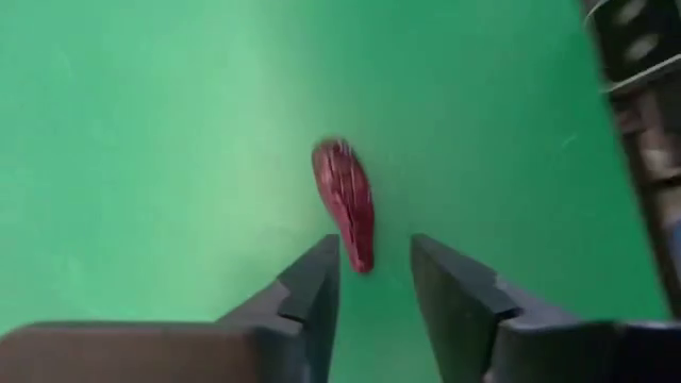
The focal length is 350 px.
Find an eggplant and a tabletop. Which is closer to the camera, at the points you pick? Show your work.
Eggplant: at (345, 202), depth: about 15.0 cm
Tabletop: at (160, 127), depth: about 17.5 cm
Depths: 15.0 < 17.5
Closer: eggplant
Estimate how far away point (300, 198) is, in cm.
17.3
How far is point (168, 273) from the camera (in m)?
0.165
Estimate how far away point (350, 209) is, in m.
0.150
